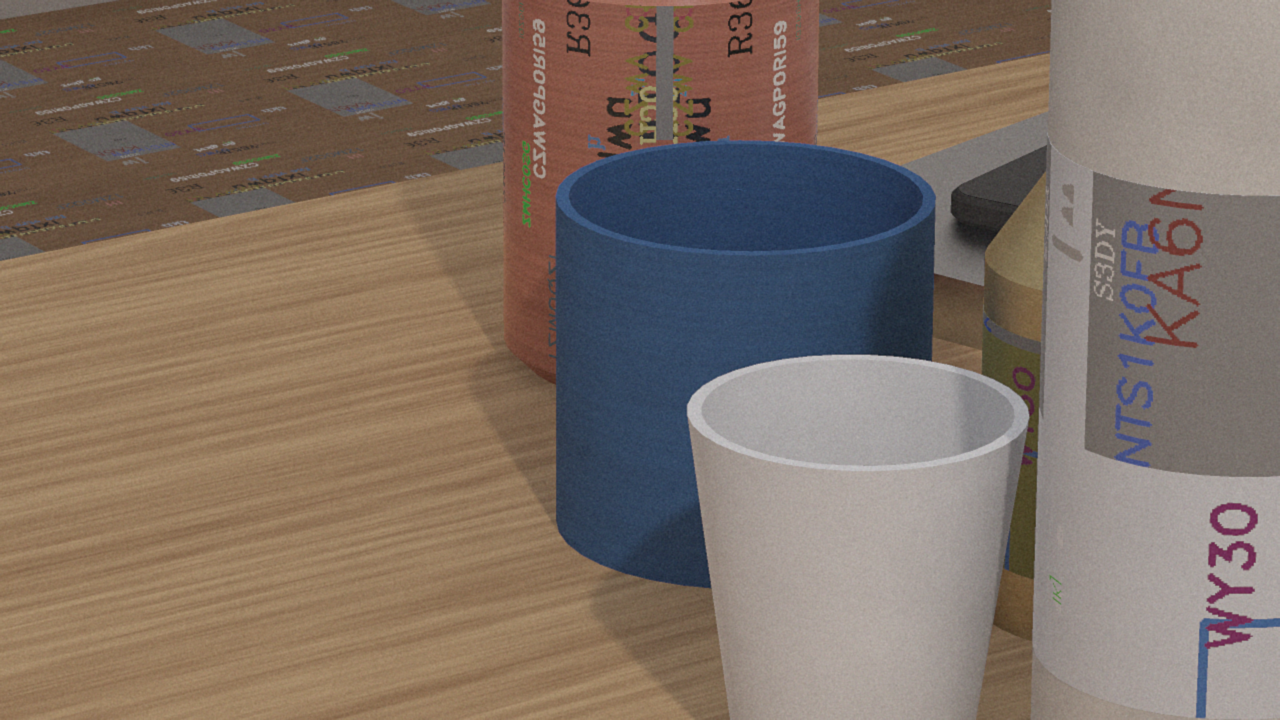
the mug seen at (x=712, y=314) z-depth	4.1 feet
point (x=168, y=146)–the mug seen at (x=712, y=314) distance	8.9 feet
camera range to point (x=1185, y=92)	3.5 feet
